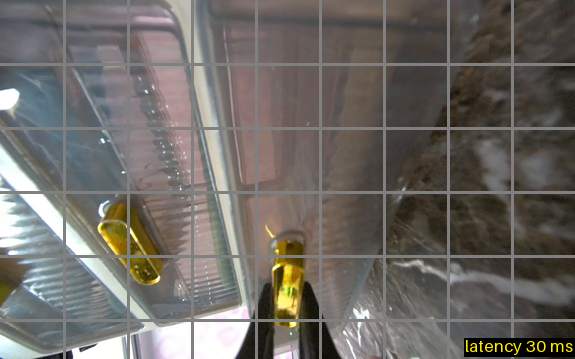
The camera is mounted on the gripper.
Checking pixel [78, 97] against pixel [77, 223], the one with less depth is pixel [78, 97].
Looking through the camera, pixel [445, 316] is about 8 cm away.
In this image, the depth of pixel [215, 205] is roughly 10 cm.
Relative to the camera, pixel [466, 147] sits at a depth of 7 cm.
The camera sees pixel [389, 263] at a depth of 12 cm.
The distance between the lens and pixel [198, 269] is 12 cm.
